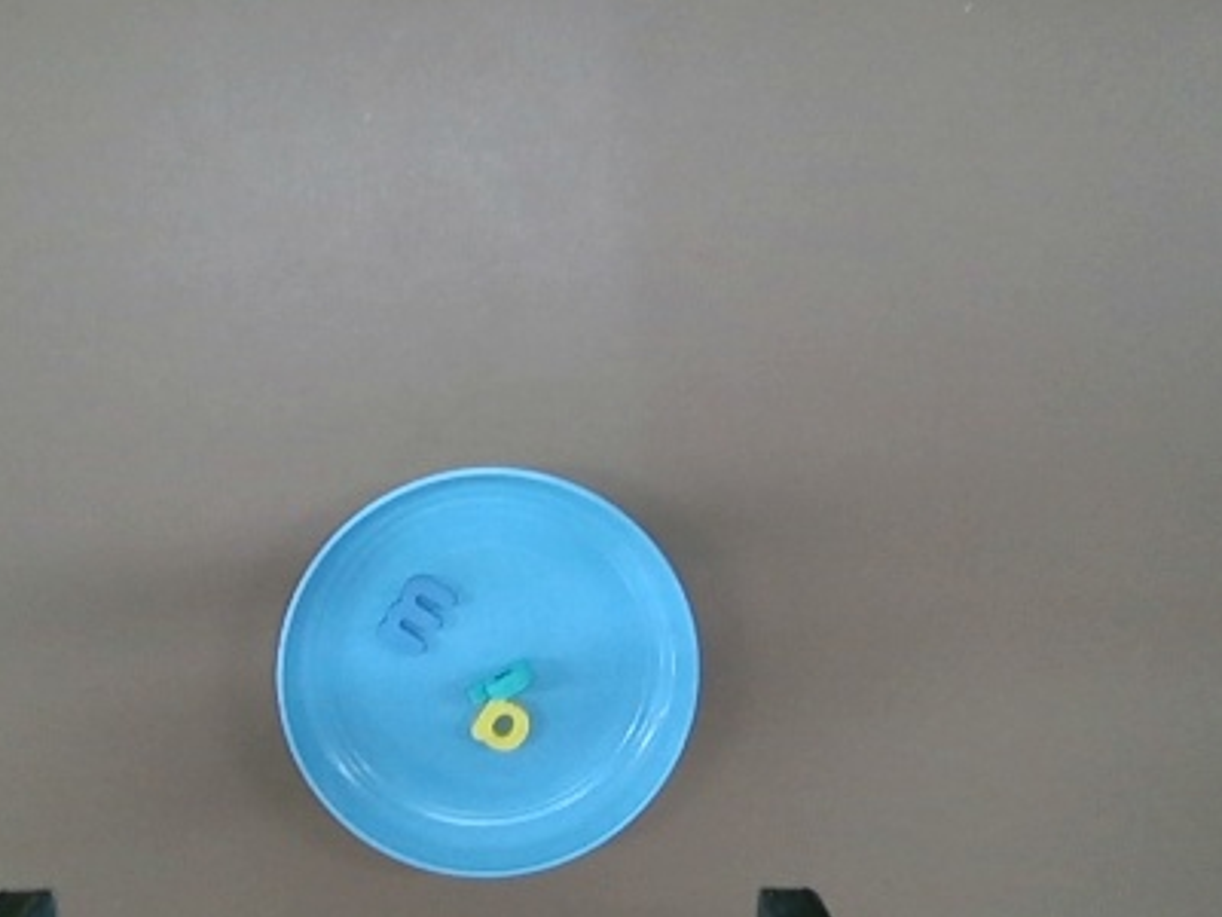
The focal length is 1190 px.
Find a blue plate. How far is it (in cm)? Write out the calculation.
Location: (471, 576)
Edge pixels: (279, 672), (698, 672)
Size in pixels = 698 - 279 = 419 px
Physical size ≈ 19.6 cm
Distance = focal length × physical size / size in pixels = 1190 × 19.6 / 419 = 55.7 cm
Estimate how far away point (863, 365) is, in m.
0.572
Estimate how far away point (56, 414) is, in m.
0.555
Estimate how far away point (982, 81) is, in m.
0.560
